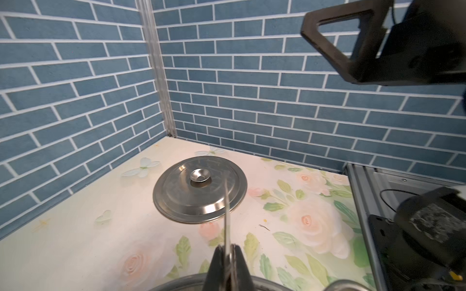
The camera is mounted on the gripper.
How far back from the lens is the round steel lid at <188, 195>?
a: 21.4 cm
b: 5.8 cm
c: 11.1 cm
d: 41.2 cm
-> d
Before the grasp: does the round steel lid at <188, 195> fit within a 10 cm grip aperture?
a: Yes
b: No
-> b
